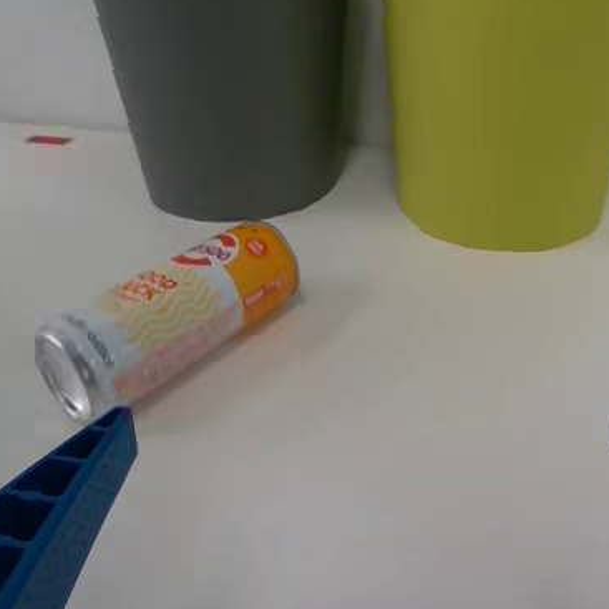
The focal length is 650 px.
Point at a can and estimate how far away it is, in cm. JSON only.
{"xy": [130, 341], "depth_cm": 29.5}
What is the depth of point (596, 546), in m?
0.252
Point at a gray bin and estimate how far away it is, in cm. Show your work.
Position in the image: (226, 42)
Opposite edges: (109, 53), (343, 50)
Size in pixels = √((343 − 109)² + (53 − 50)²) = 234 px
Actual size ≈ 16.7 cm
Distance = focal length × actual size ÷ size in pixels = 650 × 16.7 ÷ 234 = 46.4 cm
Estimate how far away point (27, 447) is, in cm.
29.5
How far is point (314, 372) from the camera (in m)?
0.343
